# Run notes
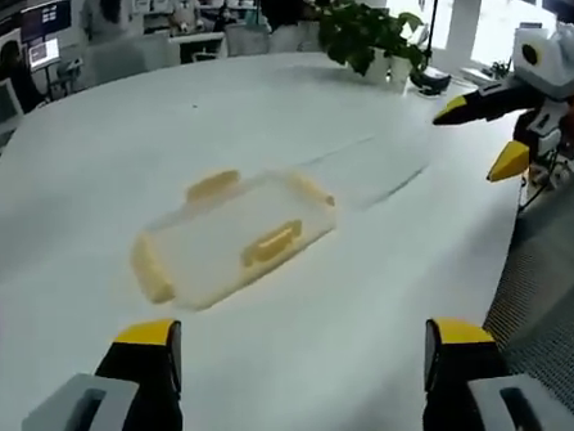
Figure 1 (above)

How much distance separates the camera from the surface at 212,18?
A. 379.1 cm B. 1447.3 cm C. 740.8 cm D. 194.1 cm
A.

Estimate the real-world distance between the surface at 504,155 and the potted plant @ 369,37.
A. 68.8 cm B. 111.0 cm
A.

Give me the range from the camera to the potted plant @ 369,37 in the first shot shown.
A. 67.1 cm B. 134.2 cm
A.

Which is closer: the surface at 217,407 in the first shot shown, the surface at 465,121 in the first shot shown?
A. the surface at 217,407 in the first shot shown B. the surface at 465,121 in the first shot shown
A.

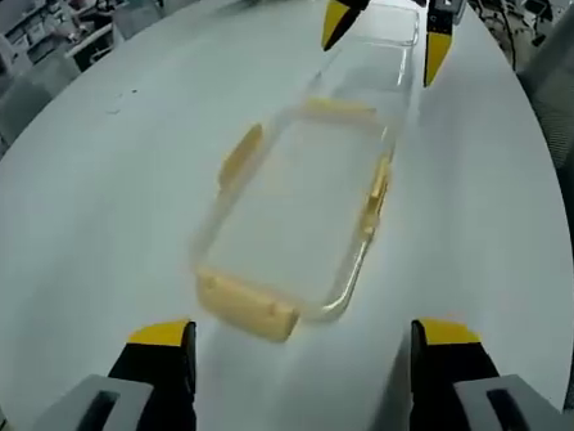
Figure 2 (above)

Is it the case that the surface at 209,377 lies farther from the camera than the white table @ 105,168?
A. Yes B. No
B.

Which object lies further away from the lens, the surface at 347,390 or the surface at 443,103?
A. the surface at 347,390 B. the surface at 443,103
B.

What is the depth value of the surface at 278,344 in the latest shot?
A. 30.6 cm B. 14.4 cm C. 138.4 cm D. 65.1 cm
B.

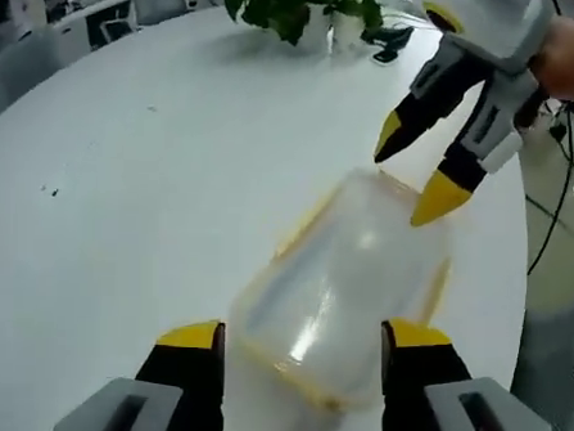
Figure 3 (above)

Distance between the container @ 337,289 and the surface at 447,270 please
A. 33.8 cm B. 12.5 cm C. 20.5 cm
B.

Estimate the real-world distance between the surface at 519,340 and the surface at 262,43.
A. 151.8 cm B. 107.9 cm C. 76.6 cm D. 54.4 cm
C.

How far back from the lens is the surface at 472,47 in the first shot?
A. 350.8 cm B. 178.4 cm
A.

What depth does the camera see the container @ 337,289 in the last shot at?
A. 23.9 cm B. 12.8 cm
A.

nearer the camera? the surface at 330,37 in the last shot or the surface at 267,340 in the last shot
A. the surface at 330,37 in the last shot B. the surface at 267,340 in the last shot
B.

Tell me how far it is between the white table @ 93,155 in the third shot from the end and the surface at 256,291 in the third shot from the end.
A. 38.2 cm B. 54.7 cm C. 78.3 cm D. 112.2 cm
A.

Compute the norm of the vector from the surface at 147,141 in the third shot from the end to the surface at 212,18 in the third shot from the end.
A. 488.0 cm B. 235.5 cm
A.

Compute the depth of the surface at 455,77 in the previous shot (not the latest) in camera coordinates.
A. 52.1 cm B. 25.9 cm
B.

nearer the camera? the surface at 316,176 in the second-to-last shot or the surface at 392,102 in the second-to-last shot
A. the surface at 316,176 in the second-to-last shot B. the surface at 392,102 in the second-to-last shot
A.

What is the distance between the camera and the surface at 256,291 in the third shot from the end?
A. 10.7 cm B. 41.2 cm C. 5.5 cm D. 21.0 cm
D.

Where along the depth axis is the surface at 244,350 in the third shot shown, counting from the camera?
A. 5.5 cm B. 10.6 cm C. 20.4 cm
C.

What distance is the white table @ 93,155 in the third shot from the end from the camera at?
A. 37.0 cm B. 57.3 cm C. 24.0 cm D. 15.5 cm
A.

